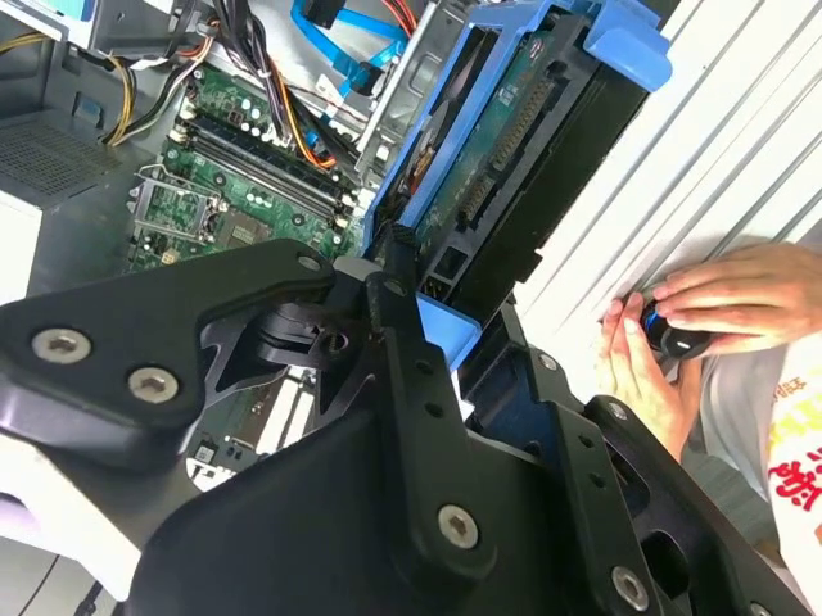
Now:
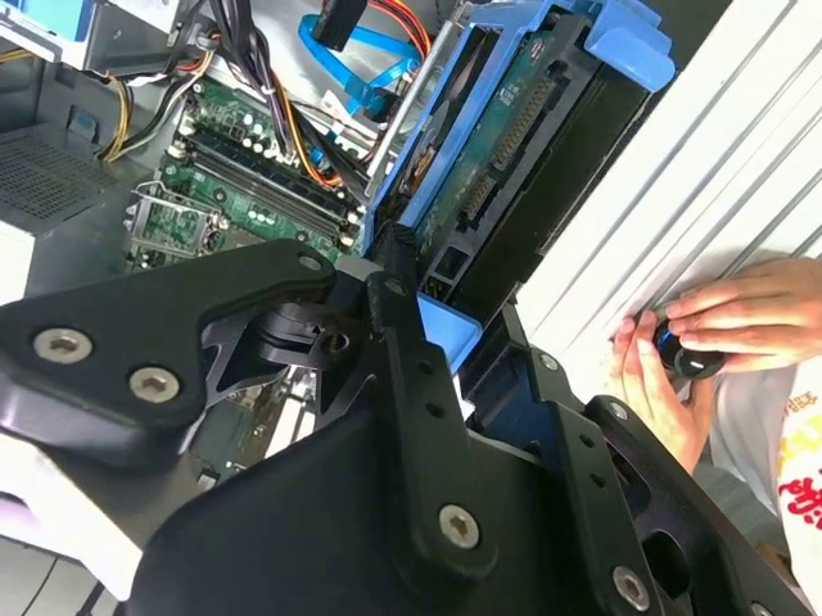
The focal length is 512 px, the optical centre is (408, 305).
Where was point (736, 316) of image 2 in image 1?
[722, 295]
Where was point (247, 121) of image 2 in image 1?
[245, 106]
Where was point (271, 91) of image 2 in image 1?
[267, 75]
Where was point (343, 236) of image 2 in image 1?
[338, 218]
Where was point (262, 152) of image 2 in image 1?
[260, 135]
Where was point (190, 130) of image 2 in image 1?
[191, 114]
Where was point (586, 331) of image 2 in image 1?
[575, 313]
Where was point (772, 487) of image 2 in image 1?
[762, 471]
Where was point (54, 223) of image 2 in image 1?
[60, 199]
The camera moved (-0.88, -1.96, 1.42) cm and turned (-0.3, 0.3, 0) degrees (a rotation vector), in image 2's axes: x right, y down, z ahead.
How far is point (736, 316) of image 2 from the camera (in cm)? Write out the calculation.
In image 1: (722, 295)
Lens distortion: small
Without the rotation = (722, 295) rotated by (0.3, -0.3, 0) degrees = (718, 292)
Disparity in y = 292 - 316 = -24 px
Pixels from centre = 292 - 305 = -13 px
Depth = (focal length * move down - pixels from centre * move ahead) / disparity = (512 * (-1.96) - (-13) * 1.42) / (-24) = (-1003.52 - (-18.46)) / (-24) = -985.06 / (-24) = 41.0 cm
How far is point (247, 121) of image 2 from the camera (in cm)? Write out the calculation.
In image 1: (245, 106)
Lens distortion: small
Without the rotation = (245, 106) rotated by (0.3, -0.3, 0) degrees = (242, 103)
Disparity in y = 103 - 121 = -18 px
Pixels from centre = 103 - 305 = -202 px
Depth = (focal length * move down - pixels from centre * move ahead) / disparity = (512 * (-1.96) - (-202) * 1.42) / (-18) = (-1003.52 - (-286.84)) / (-18) = -716.68 / (-18) = 39.8 cm
